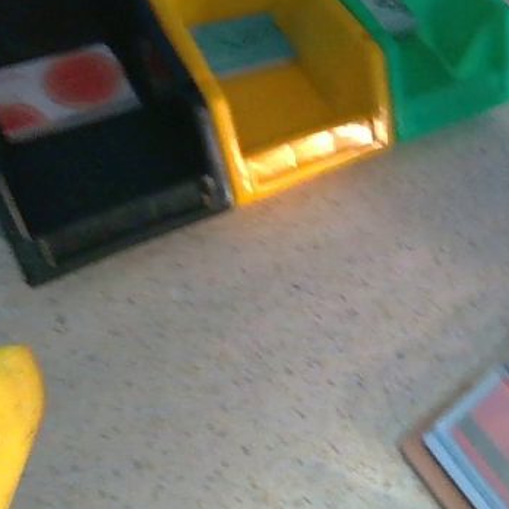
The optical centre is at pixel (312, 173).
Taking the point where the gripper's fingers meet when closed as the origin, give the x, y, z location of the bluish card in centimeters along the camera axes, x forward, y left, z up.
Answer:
(35.3, 5.6, 13.6)
